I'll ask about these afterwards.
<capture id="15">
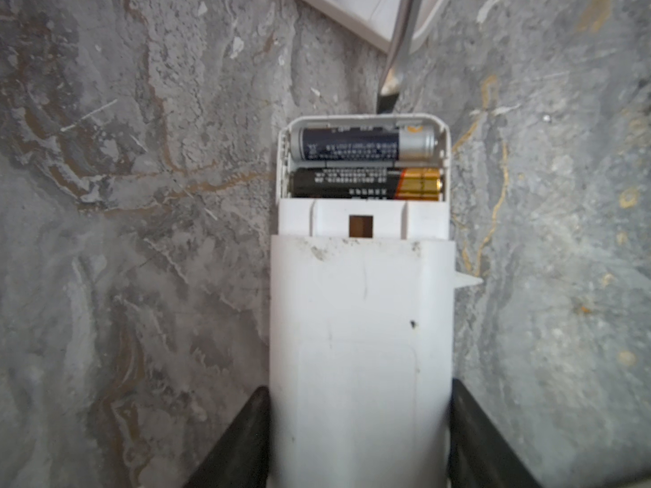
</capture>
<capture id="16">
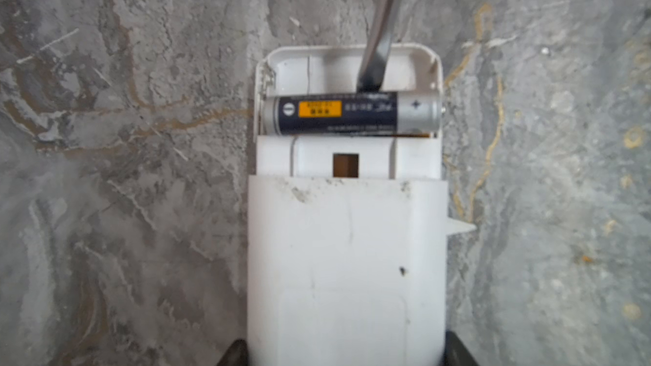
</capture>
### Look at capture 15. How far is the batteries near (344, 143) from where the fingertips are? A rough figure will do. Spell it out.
Seven centimetres

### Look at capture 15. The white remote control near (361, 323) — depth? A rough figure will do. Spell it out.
Eight centimetres

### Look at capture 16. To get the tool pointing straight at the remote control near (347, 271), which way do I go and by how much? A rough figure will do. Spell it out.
Right zero centimetres, up three centimetres

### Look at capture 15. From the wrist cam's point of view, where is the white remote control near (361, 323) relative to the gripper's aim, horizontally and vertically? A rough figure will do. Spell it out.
Right zero centimetres, up three centimetres

